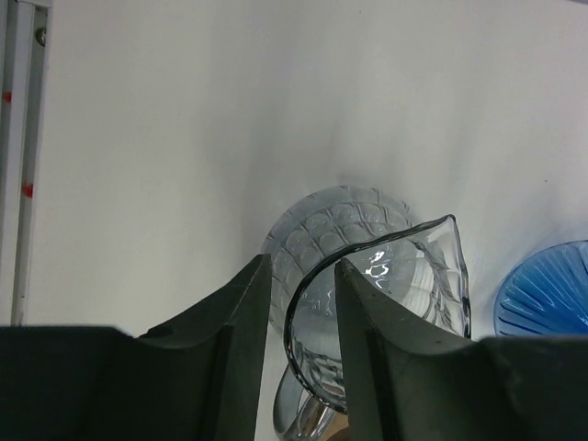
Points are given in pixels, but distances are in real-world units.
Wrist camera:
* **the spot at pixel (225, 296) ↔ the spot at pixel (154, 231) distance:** 0.14 metres
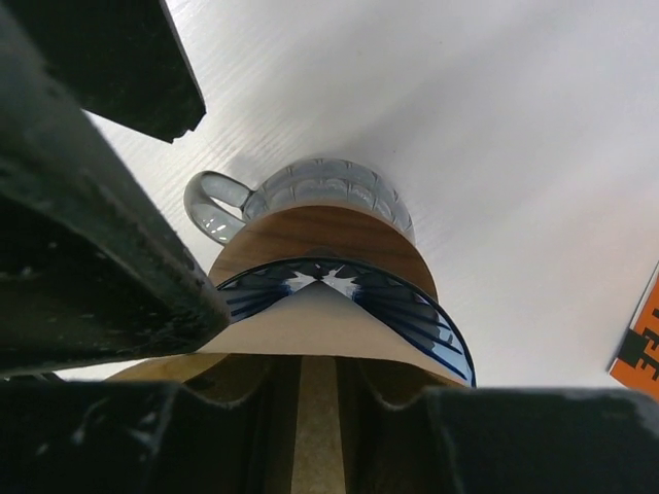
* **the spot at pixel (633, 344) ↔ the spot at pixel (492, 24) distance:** 0.24 metres
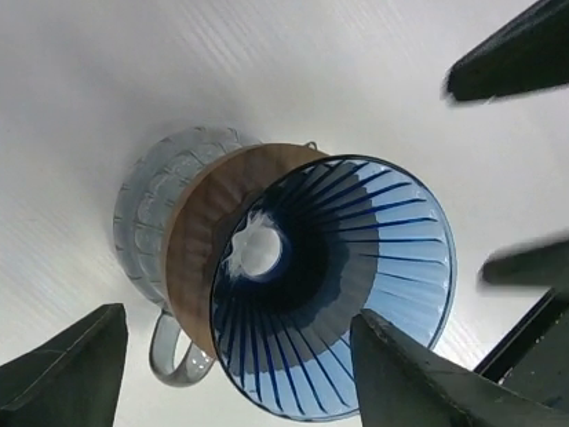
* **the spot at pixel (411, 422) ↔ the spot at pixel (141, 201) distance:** 0.21 metres
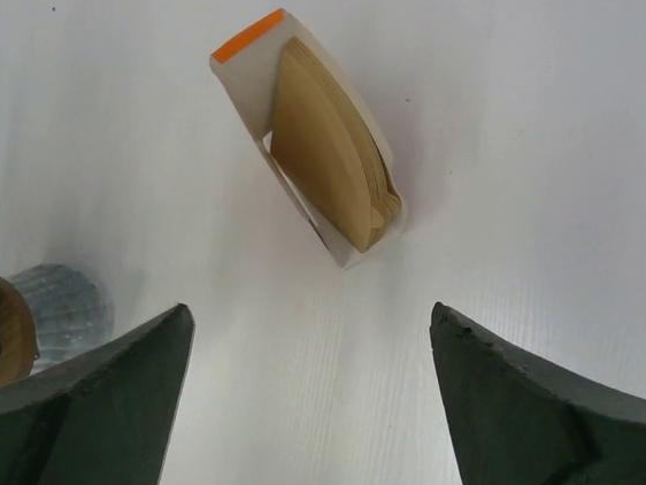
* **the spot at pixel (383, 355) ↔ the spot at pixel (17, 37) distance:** 0.46 metres
